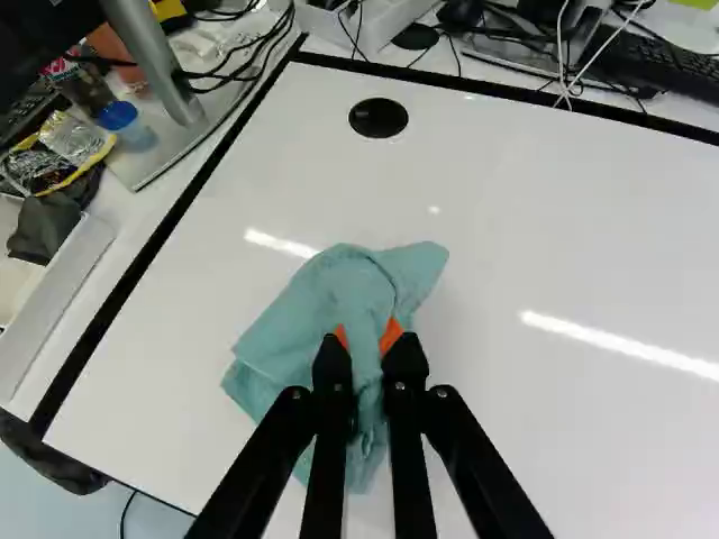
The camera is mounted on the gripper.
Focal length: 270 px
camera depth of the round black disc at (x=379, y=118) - 16 inches
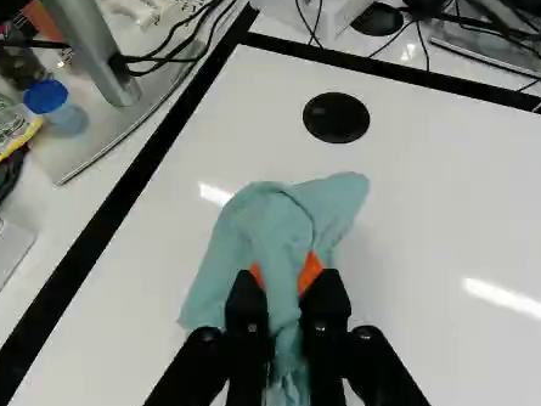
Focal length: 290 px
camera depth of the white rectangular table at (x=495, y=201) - 13 inches
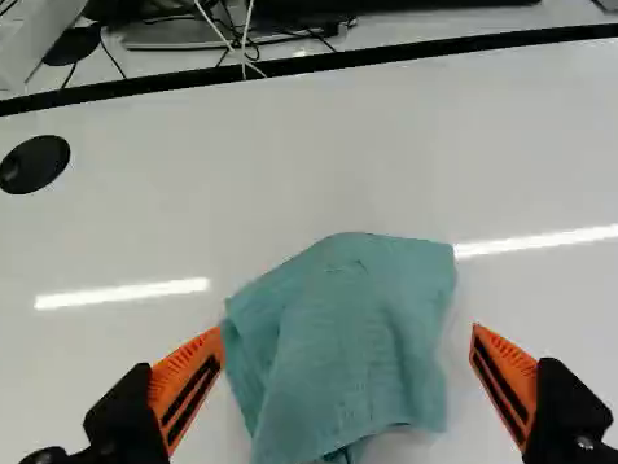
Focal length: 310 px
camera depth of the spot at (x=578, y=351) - 9 inches
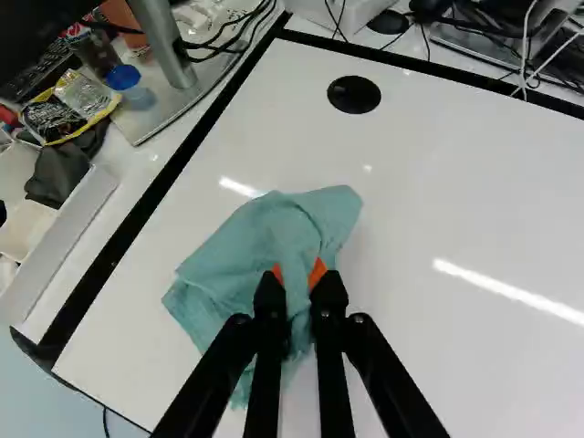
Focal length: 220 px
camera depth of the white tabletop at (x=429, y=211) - 11 inches
